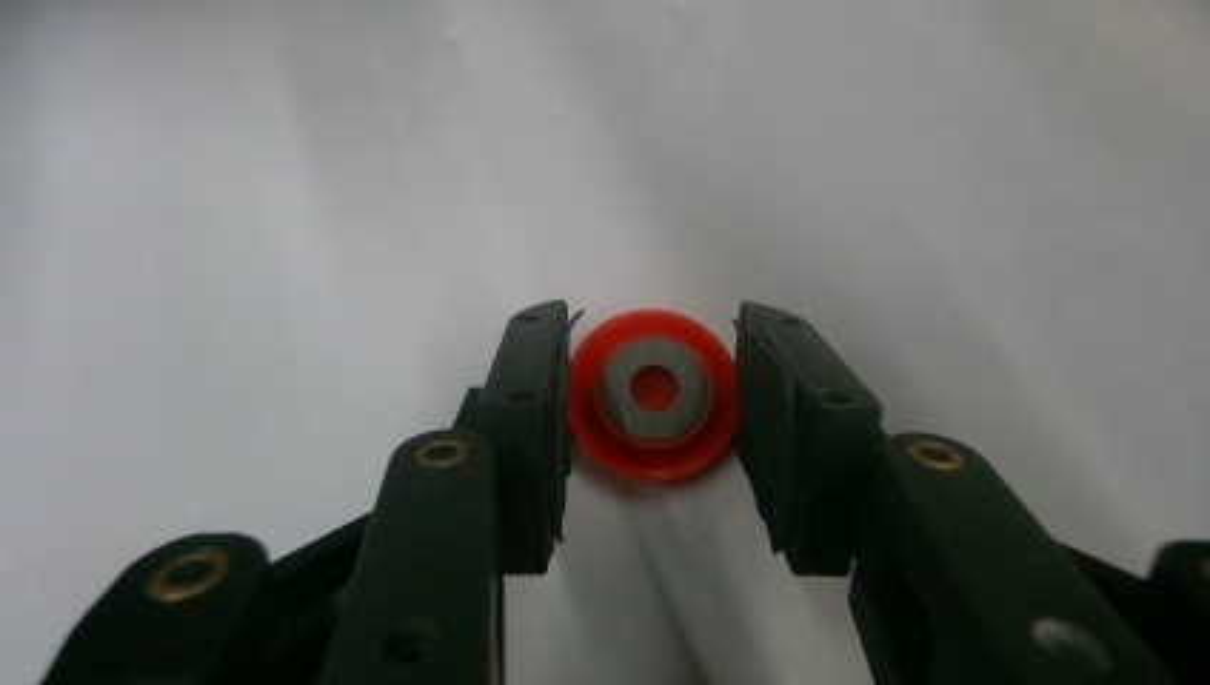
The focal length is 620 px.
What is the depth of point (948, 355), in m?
0.112
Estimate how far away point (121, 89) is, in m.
0.138
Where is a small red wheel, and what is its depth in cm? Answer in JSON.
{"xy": [652, 409], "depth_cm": 9.1}
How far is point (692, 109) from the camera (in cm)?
13.6
